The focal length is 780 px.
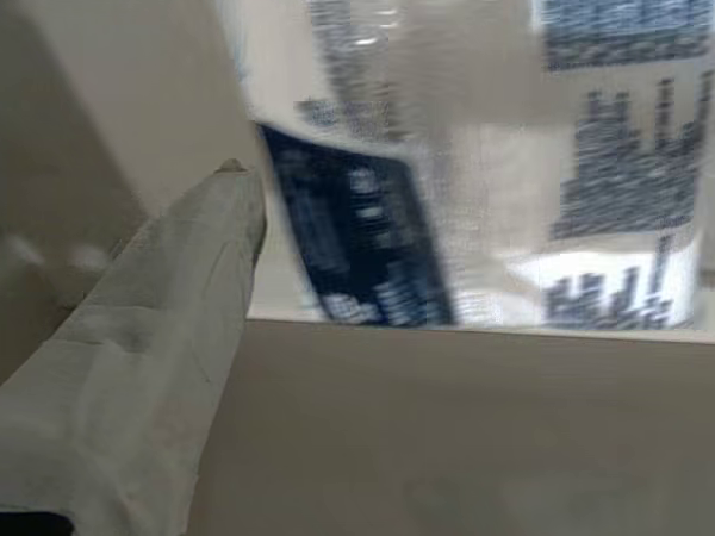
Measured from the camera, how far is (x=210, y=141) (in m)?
0.23

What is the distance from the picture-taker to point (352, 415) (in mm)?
252

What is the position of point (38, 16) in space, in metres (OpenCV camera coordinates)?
(-0.081, -0.065, 0.208)

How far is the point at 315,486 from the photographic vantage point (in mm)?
238

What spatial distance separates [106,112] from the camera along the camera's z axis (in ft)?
0.75

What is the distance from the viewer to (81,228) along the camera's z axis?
26.8 centimetres

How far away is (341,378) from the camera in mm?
262

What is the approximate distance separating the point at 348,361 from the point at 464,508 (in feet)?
0.21

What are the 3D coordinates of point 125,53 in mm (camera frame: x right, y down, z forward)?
(-60, -57, 212)

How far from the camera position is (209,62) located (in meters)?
0.21

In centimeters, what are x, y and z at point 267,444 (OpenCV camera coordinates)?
(-2.7, 5.5, 25.0)

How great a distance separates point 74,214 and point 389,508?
13.7cm

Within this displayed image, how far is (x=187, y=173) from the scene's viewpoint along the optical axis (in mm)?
240

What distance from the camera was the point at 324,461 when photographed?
0.24 meters
